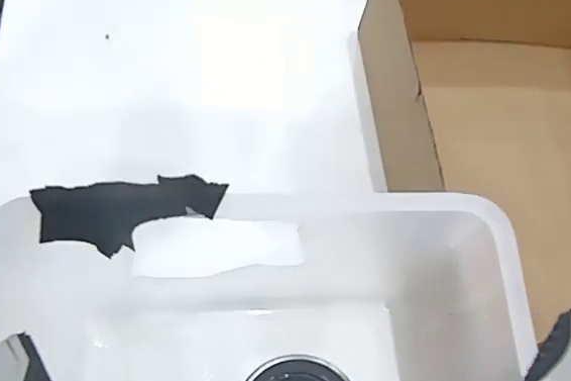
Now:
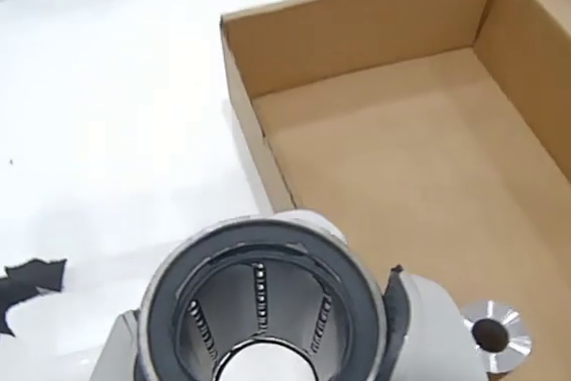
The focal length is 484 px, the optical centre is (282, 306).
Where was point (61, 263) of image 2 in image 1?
[222, 187]
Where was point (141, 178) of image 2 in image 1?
[248, 96]
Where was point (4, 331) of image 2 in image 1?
[127, 244]
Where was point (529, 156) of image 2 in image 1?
out of view
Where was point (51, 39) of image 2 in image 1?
out of view
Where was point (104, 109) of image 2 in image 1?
[217, 5]
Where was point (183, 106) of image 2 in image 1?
[303, 27]
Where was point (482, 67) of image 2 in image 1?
out of view
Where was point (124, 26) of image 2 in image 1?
out of view
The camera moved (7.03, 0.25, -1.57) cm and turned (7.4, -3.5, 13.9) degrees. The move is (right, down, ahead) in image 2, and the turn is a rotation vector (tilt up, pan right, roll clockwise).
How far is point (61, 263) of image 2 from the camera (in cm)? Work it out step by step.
Match in image 1: (222, 187)
Lens distortion: small
With the camera's turn undone = (222, 187) rotated by (-7.4, 3.5, -13.9) degrees = (234, 265)
Disparity in x = 234 - 61 = 173 px
Pixels from centre = 234 - 282 = -48 px
Depth = (focal length · move right - pixels from centre · move ahead) / disparity = (484 · 7.03 - (-48) · (-1.57)) / 173 = (3402.52 - 75.36) / 173 = 3327.16 / 173 = 19.2 cm
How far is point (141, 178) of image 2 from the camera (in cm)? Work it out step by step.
Match in image 1: (248, 96)
Lens distortion: small
With the camera's turn undone = (248, 96) rotated by (-7.4, 3.5, -13.9) degrees = (239, 177)
Disparity in x = 239 - 141 = 98 px
Pixels from centre = 239 - 282 = -43 px
Depth = (focal length · move right - pixels from centre · move ahead) / disparity = (484 · 7.03 - (-43) · (-1.57)) / 98 = (3402.52 - 67.51) / 98 = 3335.01 / 98 = 34.0 cm
